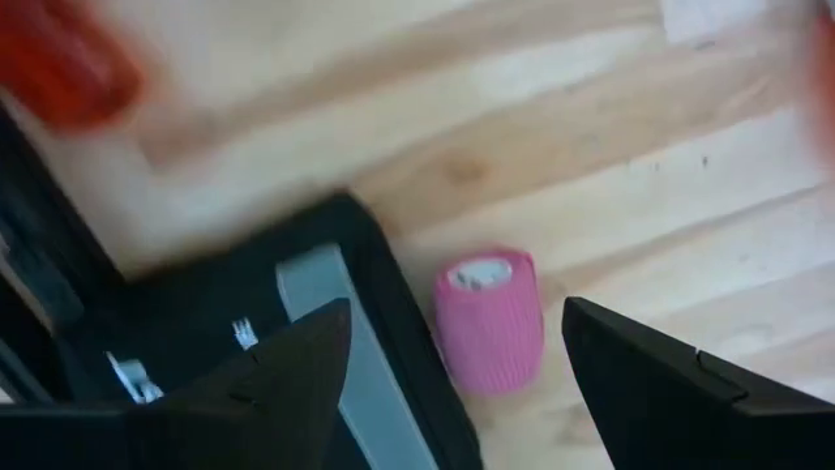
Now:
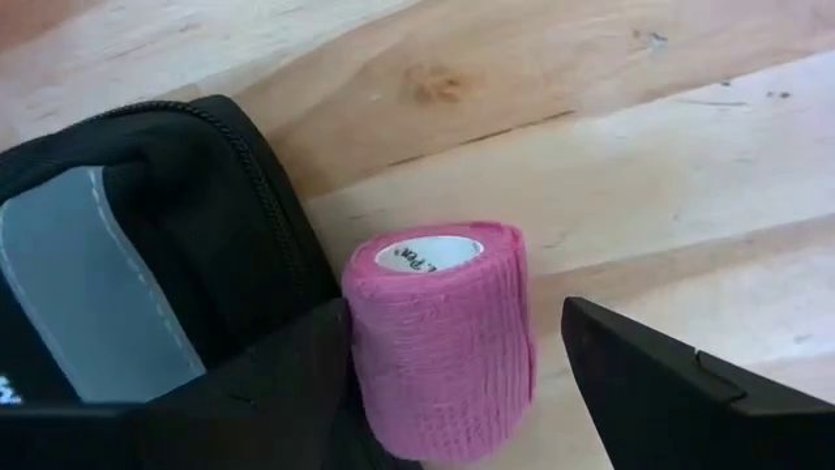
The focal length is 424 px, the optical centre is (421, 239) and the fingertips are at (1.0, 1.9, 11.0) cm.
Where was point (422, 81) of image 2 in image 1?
[459, 170]
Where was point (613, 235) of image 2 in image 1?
[576, 247]
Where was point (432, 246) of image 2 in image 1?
[480, 266]
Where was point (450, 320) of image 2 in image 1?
[498, 313]
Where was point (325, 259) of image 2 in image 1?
[404, 278]
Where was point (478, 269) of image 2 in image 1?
[511, 283]
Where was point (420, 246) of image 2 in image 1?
[473, 266]
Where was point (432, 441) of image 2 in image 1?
[496, 376]
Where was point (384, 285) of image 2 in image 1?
[461, 297]
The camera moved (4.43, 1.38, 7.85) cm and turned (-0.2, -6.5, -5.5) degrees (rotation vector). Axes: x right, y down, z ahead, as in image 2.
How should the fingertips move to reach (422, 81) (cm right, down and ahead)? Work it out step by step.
Same point in image 1: (459, 170)
Lens distortion: small
With the camera's turn undone = (459, 170) rotated by (0.2, 6.5, 5.5) degrees = (515, 174)
Parallax in x = 515 − 422 = 93 px
Pixels from centre = 515 − 421 = 94 px
Depth = (focal length × move right − pixels from centre × move ahead) ÷ parallax = (424 × 4.43 − 94 × 7.85) ÷ 93 = (1878.32 − 737.9) ÷ 93 = 1140.42 ÷ 93 = 12.3 cm
Right of the camera = (x − centre x) × depth ÷ focal length = (422 − 421) × 12.3 ÷ 424 = 0.0 cm
Down from the camera = (y − centre y) × depth ÷ focal length = (81 − 239) × 12.3 ÷ 424 = -4.6 cm
From the fingertips = (right, down, depth) − fingertips = (0.0, -4.6, 12.3) − (1.0, 1.9, 11.0) = (-1.0, -6.5, 1.3) cm
Between the fingers? no
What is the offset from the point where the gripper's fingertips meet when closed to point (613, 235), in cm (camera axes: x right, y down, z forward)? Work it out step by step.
Same point in image 1: (576, 247)
Lens distortion: small
With the camera's turn undone = (576, 247) rotated by (0.2, 6.5, 5.5) degrees = (632, 264)
Parallax in y = 264 − 235 = 29 px
Pixels from centre = 264 − 239 = 25 px
Depth = (focal length × move down − pixels from centre × move ahead) ÷ parallax = (424 × 1.38 − 25 × 7.85) ÷ 29 = (585.12 − 196.25) ÷ 29 = 388.87 ÷ 29 = 13.4 cm
Right of the camera = (x − centre x) × depth ÷ focal length = (613 − 421) × 13.4 ÷ 424 = 6.1 cm
Down from the camera = (y − centre y) × depth ÷ focal length = (235 − 239) × 13.4 ÷ 424 = -0.1 cm
From the fingertips = (right, down, depth) − fingertips = (6.1, -0.1, 13.4) − (1.0, 1.9, 11.0) = (5.1, -2.0, 2.4) cm
Between the fingers? no
